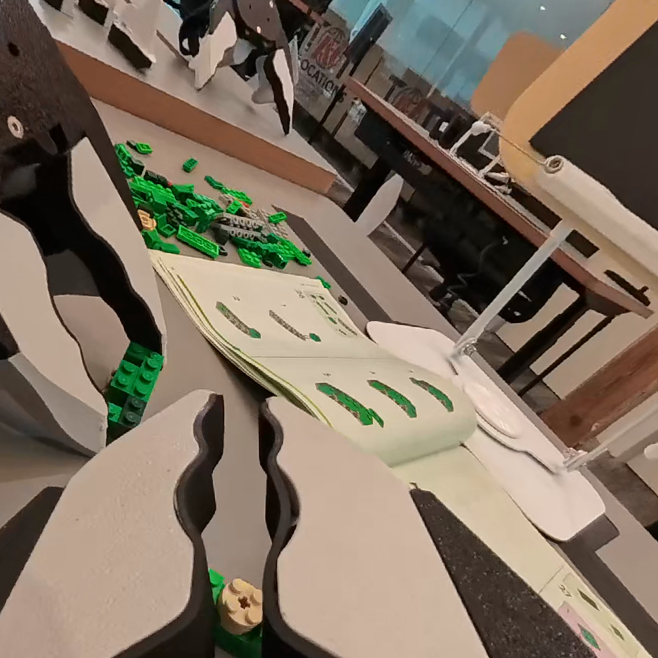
The depth of the surface at x=16, y=371 is 0.145 m.
The distance from the camera to the surface at x=574, y=217 minus the distance to the surface at x=598, y=585 comes out to 0.084 m.
In camera coordinates, the surface at x=170, y=81 has a depth of 0.601 m.
The surface at x=58, y=598 is at a depth of 0.062 m.
The nearer to the camera, of the surface at x=428, y=68 and the surface at x=122, y=638, is the surface at x=122, y=638.
